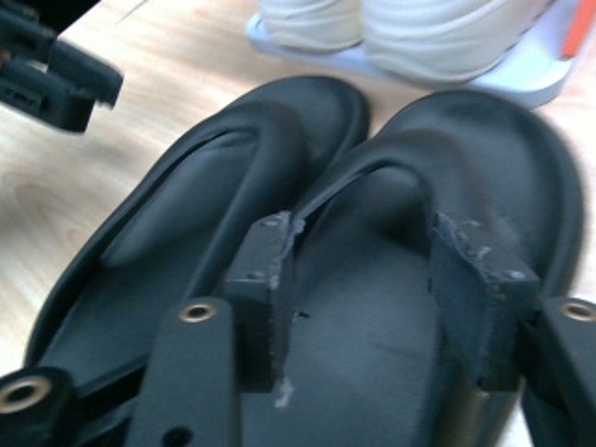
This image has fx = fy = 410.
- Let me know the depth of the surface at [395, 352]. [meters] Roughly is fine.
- Roughly 0.16 meters.
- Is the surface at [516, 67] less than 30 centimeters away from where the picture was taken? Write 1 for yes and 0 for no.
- 1
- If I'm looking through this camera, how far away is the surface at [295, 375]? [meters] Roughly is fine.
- About 0.17 meters from the camera.
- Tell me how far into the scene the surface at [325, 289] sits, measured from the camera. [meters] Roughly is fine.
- Depth: 0.19 meters.
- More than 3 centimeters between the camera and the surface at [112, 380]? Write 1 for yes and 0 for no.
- 1
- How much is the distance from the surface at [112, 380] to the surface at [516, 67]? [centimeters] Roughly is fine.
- About 24 centimeters, straight-line.
